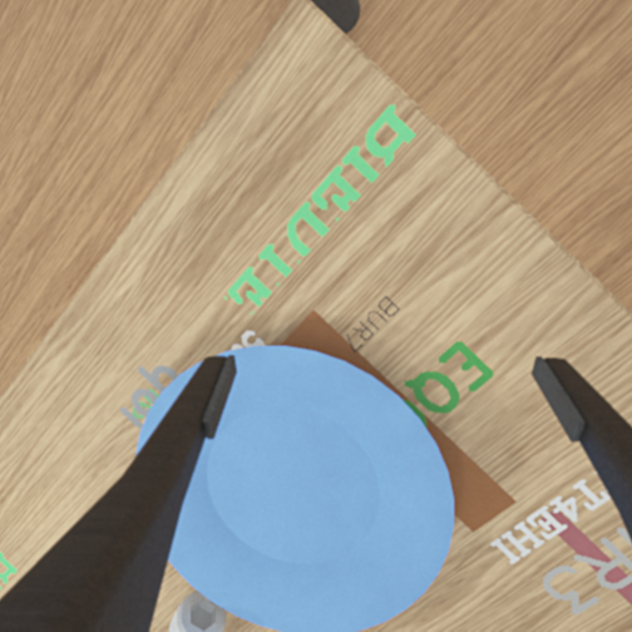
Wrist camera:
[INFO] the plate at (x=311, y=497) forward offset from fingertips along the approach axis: 6.9 cm.
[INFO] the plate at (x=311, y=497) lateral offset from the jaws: Left 2.8 cm.
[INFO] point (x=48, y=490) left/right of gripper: Left.
